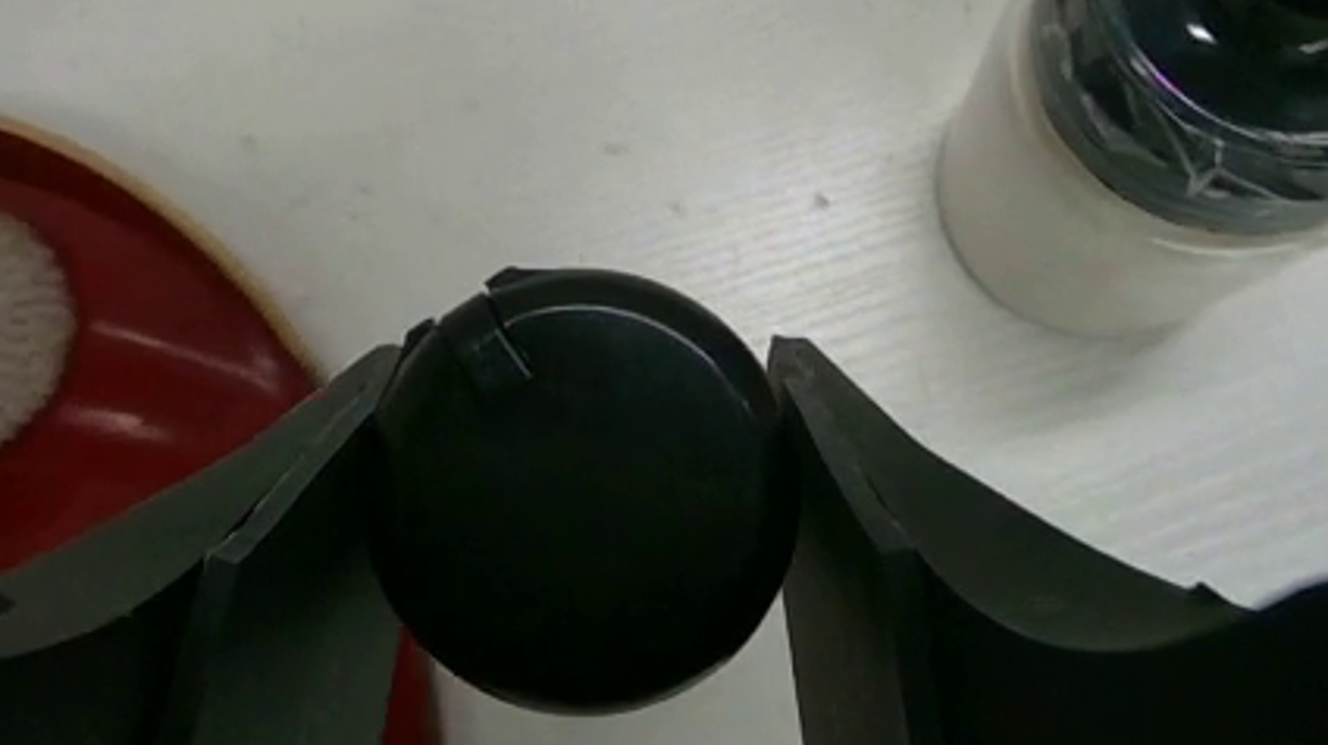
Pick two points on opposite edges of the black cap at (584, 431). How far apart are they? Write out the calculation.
Physical size ≈ 4.1 cm
Edge pixels: (584, 273), (584, 709)
Size in pixels = 709 − 273 = 436 px
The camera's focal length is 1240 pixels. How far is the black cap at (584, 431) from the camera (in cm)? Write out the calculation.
Depth = focal length × physical size ÷ size in pixels = 1240 × 4.1 ÷ 436 = 11.7 cm
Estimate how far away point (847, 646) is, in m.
0.093
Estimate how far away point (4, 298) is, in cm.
25.2
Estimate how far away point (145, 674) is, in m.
0.067
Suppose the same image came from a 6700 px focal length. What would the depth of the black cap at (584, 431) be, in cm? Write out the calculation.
Depth = focal length × physical size ÷ size in pixels = 6700 × 4.1 ÷ 436 = 63.0 cm
